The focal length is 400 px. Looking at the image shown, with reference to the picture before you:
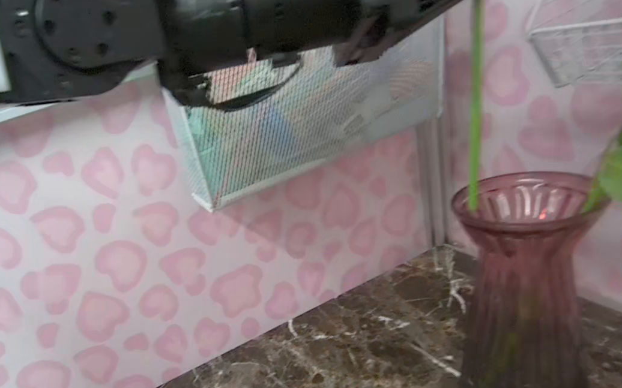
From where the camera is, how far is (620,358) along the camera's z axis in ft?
1.542

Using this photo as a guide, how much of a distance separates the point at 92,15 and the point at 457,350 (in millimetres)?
499

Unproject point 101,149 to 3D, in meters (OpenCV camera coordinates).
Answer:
(-0.272, -0.055, 0.492)

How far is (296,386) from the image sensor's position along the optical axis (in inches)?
19.22

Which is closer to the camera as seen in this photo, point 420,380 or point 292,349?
point 420,380

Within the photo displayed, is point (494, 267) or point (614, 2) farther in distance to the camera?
point (614, 2)

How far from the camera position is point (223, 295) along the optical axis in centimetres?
61.0

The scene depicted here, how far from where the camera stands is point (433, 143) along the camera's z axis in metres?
0.722

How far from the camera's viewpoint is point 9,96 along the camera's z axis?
0.552ft

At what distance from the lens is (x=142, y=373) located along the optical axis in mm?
562

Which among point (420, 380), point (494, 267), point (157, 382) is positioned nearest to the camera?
point (494, 267)

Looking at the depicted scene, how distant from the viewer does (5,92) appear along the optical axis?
0.167 meters

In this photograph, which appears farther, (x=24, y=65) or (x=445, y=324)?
(x=445, y=324)

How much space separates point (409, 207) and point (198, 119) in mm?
445

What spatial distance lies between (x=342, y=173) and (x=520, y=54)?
26.6 cm

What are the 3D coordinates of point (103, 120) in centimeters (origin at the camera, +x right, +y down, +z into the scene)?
(-26.4, -8.8, 48.9)

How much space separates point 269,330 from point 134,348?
208 millimetres

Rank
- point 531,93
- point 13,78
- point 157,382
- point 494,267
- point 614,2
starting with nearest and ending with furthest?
point 13,78 → point 494,267 → point 614,2 → point 157,382 → point 531,93

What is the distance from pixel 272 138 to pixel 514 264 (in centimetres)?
26.4

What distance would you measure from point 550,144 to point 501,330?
345 millimetres

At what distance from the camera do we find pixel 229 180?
0.459 metres

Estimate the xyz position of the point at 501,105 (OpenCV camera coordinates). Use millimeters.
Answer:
(262, -112, 668)

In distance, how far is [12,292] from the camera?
1.494ft
